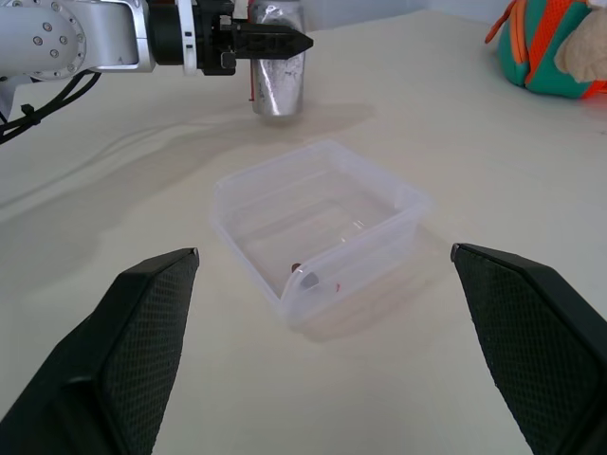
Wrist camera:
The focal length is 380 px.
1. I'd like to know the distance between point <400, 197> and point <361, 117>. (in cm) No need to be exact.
17 centimeters
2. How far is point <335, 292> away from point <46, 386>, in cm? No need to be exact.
17 centimeters
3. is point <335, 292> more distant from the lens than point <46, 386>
yes
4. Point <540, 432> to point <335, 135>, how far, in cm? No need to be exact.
34 centimeters
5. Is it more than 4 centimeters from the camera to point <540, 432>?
yes
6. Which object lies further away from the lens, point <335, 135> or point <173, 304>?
point <335, 135>
